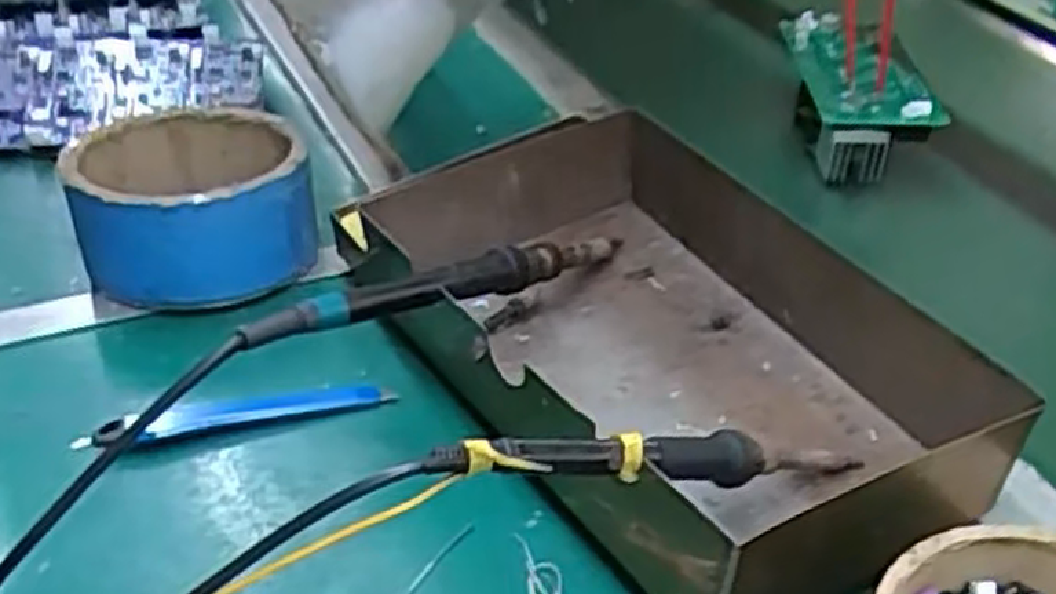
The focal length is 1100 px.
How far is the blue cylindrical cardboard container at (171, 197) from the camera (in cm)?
58.7
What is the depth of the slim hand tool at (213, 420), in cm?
50.1
